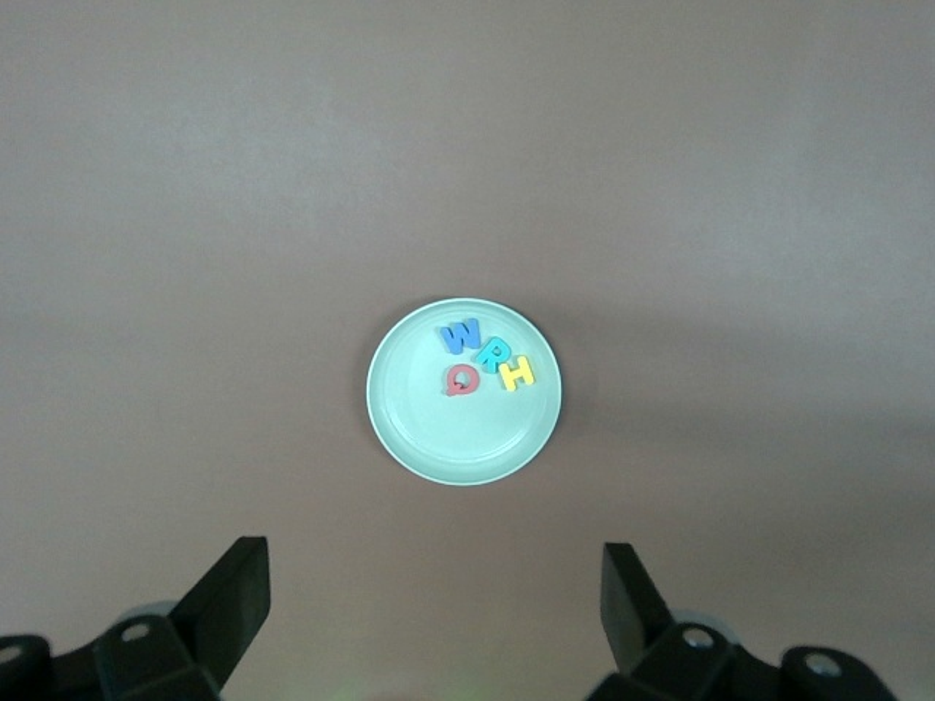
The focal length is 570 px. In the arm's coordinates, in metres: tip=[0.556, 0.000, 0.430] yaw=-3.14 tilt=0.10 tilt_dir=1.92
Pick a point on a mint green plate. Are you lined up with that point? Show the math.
Mint green plate: at (475, 437)
Going straight down, the gripper lands at: (447, 342)
Offset right in the picture ≈ 0.027 m
Offset up in the picture ≈ -0.105 m
Picture right, in the arm's axes = (cos(yaw), sin(yaw)) = (cos(-3.14), sin(-3.14)) = (-1.000, -0.002)
Picture up, in the arm's axes = (-sin(yaw), cos(yaw)) = (0.002, -1.000)
Move = offset right × picture right + offset up × picture up = 0.027 × (-1.000, -0.002) + (-0.105) × (0.002, -1.000) = (-0.027, 0.105) m
New position = tip + move = (0.556, 0.000) + (-0.027, 0.105) = (0.529, 0.105) m
Length of the move = √((-0.027)² + 0.105²) = 0.108 m
Lined up (within 0.02 m)? 0.108 ≥ 0.02, so no
